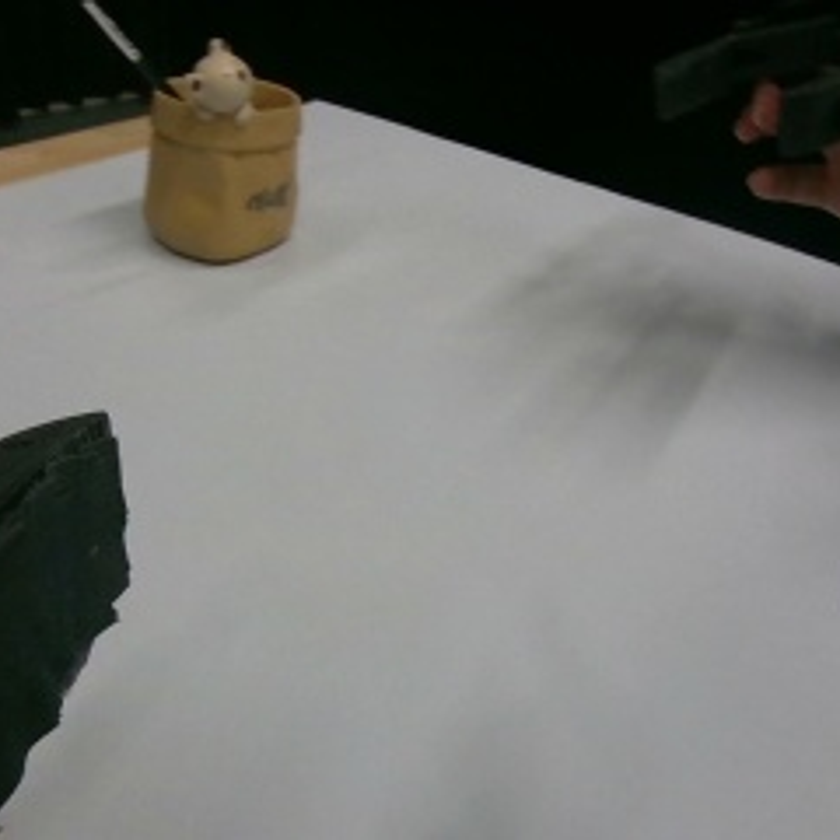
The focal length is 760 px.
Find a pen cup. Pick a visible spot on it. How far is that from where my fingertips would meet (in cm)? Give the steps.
Where the fingertips would meet: pixel (481, 471), depth ≈ 11.4 cm
Pen cup: pixel (222, 162), depth ≈ 37.5 cm
Ahead = object depth − fingertip depth = 37.5 − 11.4 = 26.1 cm
Right of the fingertips ≈ -10.6 cm
Down from the fingertips ≈ -13.5 cm
Distance = √(ahead² + right² + down²) = √(26.1² + (-10.6)² + (-13.5)²) = 31.2 cm
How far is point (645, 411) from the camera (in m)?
0.36
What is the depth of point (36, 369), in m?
0.31
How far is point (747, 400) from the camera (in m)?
0.38
